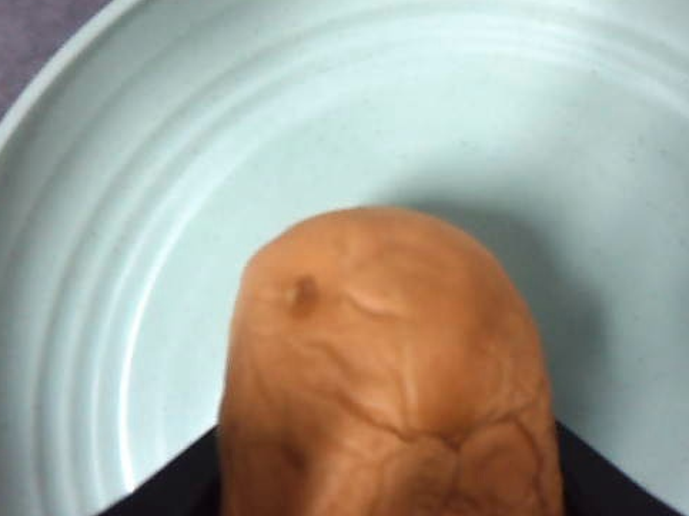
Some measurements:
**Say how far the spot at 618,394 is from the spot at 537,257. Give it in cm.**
3.0

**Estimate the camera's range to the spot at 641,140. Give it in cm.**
11.9

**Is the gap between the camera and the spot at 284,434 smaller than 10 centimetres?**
yes

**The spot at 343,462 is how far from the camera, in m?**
0.076

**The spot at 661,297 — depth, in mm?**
118

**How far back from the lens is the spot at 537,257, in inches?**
4.8

